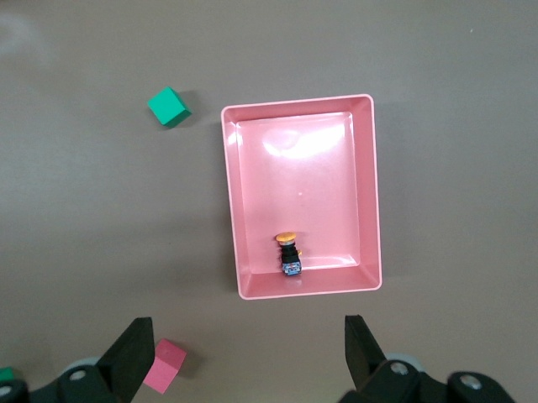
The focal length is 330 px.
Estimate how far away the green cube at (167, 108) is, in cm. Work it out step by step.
Physical span ≈ 5.2 cm
Opposite edges: (157, 117), (180, 99)
Apparent span = √((180 − 157)² + (117 − 99)²) = 29 px
Depth = focal length × physical span ÷ apparent span = 330 × 5.2 ÷ 29 = 59.2 cm
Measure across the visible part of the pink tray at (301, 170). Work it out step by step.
Physical span ≈ 32.4 cm
Opposite edges: (296, 101), (311, 293)
Apparent span = √((311 − 296)² + (293 − 101)²) = 193 px
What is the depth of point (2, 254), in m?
0.651
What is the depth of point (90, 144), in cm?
62.2
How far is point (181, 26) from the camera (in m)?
0.592
